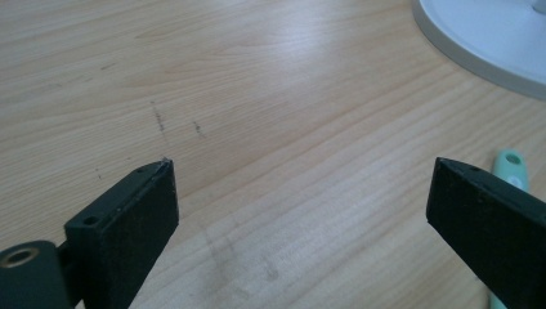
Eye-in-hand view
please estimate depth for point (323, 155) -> Approximately 6.8 in.
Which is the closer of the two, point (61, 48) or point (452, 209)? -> Point (452, 209) is closer to the camera.
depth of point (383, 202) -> It's about 6.0 in away.
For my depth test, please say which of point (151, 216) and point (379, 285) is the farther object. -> Looks like point (379, 285).
